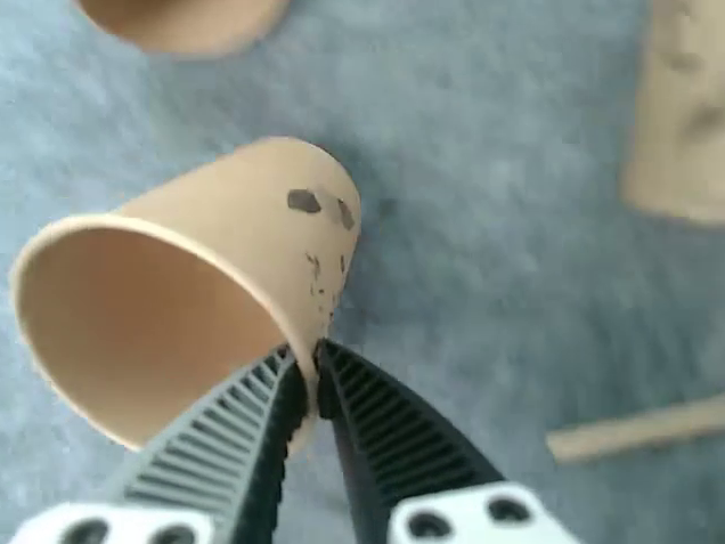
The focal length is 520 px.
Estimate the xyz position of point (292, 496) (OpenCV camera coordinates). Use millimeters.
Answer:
(-26, 82, 191)

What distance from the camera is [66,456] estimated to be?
19.2cm

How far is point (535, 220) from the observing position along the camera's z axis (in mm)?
174

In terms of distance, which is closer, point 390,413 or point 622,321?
point 390,413

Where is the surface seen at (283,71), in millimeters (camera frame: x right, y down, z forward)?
(-26, -66, 170)

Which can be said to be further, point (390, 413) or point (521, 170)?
point (521, 170)

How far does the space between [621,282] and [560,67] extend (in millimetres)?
73

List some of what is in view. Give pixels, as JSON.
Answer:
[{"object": "tan paper cup", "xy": [189, 294]}]

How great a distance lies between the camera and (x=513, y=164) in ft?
0.569

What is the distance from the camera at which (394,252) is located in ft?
0.583

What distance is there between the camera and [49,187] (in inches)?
7.13

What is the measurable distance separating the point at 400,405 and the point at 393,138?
4.02 inches

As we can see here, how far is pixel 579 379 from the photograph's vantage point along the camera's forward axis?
0.594ft

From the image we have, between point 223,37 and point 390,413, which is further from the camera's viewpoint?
point 223,37

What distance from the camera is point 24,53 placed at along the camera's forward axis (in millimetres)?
176

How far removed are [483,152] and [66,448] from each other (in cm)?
18.5

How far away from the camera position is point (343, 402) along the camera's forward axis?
102 millimetres

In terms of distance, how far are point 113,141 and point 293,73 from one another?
0.067m
